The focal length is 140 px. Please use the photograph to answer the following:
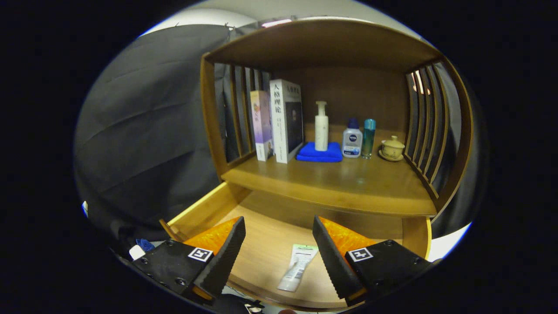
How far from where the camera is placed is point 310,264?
8.36 inches

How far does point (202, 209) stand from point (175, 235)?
0.11 m

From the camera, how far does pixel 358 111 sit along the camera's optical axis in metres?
0.43

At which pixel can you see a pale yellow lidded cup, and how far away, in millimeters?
[392,148], 338 millimeters

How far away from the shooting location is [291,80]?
475 millimetres

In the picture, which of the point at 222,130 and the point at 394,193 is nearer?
the point at 394,193

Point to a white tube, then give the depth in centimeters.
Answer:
(298, 267), 20.9 centimeters

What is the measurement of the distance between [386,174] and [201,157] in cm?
94.6

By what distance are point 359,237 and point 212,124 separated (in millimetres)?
370

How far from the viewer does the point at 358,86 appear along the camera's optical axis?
14.96 inches

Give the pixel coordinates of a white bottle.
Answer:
(352, 139)

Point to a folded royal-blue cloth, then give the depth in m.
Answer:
(319, 152), 0.403 m

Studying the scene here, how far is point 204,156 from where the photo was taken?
82.5 cm

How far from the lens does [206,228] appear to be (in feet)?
0.95

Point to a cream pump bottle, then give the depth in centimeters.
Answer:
(321, 126), 41.7 centimeters

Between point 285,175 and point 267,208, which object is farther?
point 267,208

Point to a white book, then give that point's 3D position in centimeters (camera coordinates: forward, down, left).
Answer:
(285,120), at (36.4, -13.0, -0.9)

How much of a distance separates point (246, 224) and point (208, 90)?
1.299 feet

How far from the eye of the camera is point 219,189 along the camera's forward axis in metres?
0.33

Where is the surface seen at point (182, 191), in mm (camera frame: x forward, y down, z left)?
(731, 211, 638)

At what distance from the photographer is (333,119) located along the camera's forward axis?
48.3 cm

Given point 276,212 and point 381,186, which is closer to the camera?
point 381,186

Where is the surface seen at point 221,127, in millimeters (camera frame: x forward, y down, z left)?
(824, -256, 386)
